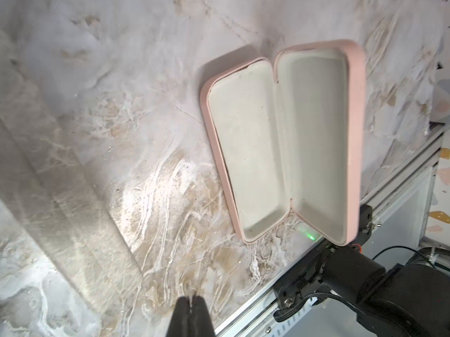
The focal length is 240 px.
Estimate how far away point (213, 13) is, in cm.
17.8
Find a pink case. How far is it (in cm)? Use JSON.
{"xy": [307, 102], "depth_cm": 18.5}
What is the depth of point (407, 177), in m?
0.411
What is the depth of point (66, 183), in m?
0.108
